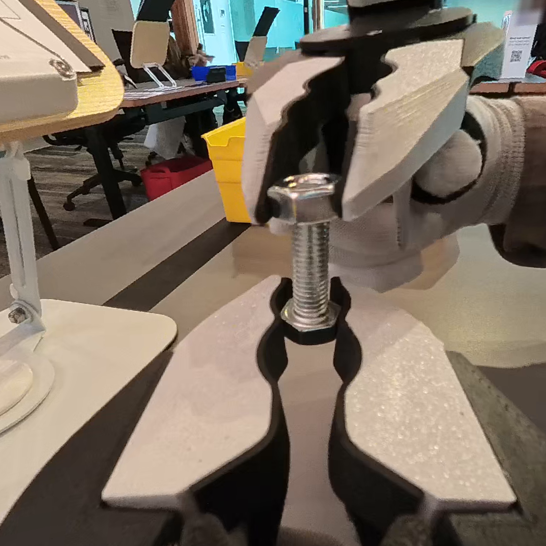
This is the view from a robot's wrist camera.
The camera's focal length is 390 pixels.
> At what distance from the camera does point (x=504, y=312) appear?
Approximately 30.2 centimetres
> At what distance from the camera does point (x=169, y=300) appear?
Approximately 36.1 centimetres
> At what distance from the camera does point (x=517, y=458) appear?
Approximately 6.2 centimetres
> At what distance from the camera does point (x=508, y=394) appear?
Approximately 22.7 centimetres
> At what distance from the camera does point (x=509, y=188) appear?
Approximately 20.3 centimetres
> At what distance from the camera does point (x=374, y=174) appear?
Approximately 9.0 centimetres
